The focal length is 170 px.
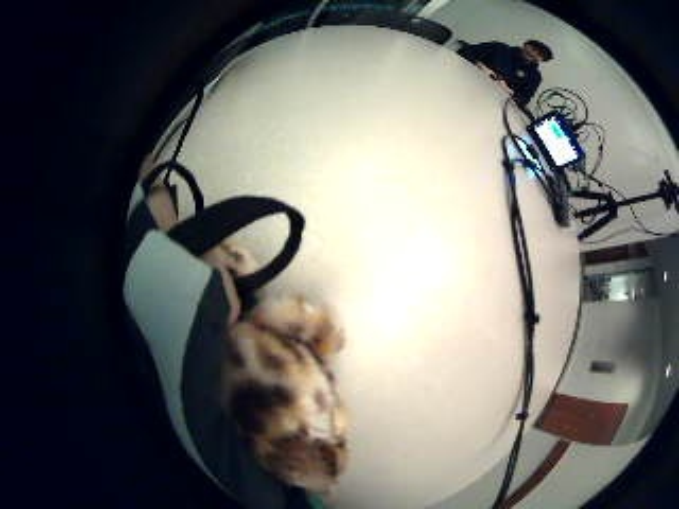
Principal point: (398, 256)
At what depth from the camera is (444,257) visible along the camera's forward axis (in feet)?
0.355

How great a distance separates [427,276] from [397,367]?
0.189 feet

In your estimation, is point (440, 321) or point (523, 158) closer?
point (440, 321)

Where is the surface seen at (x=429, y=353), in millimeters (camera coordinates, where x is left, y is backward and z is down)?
(-19, -95, 59)

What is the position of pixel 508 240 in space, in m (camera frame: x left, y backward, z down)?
(-0.098, -0.135, -0.014)

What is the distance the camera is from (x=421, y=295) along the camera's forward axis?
0.099 m

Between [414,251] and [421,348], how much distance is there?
59mm

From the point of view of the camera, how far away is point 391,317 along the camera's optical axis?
92 mm

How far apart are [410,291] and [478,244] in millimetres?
64

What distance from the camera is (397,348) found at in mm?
90

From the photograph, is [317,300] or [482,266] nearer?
[317,300]

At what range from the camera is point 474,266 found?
0.116m

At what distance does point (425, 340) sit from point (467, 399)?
7.5 centimetres

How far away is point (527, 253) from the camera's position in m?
0.132

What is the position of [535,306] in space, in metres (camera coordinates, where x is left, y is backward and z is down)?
(-0.149, -0.144, 0.054)

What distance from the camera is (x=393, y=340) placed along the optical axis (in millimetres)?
90

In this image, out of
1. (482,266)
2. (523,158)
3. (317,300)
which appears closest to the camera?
(317,300)

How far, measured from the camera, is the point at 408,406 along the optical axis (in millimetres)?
85

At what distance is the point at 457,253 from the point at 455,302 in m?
0.032

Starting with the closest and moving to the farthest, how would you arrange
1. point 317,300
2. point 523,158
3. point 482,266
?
point 317,300, point 482,266, point 523,158

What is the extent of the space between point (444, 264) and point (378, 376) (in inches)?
3.11

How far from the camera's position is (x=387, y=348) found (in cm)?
8.8
